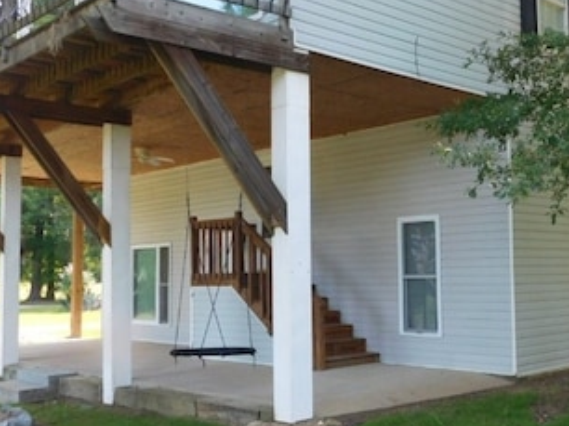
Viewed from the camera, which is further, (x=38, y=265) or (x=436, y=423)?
(x=38, y=265)

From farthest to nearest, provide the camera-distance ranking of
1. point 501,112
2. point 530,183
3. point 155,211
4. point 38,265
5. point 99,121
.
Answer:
1. point 38,265
2. point 155,211
3. point 99,121
4. point 501,112
5. point 530,183

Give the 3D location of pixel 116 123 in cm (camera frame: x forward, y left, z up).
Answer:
(838, 177, 96)

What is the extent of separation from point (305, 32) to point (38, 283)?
32.8 meters

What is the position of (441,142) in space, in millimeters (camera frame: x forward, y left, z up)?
(8739, -1882, 847)

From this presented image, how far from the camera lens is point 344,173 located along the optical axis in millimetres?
10248

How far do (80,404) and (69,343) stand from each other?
5273 millimetres

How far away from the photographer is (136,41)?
240 inches

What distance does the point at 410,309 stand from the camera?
30.3 feet

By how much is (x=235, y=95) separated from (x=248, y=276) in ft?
6.43

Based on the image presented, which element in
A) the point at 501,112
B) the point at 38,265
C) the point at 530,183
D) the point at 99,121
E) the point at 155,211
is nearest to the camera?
the point at 530,183

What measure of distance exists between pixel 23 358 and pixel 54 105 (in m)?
4.78

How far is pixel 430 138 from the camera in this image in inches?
356

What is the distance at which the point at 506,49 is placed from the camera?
287 inches

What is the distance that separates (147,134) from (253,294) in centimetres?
324

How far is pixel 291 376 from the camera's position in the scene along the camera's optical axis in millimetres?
6184

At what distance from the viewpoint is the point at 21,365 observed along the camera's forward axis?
408 inches

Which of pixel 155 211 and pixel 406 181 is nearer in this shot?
pixel 406 181

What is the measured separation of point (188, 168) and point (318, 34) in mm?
6565

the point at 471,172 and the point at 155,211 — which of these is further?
the point at 155,211

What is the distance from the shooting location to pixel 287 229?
20.5ft

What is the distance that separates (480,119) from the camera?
277 inches

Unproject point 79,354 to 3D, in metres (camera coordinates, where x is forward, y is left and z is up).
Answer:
(11.59, 2.98, -2.09)
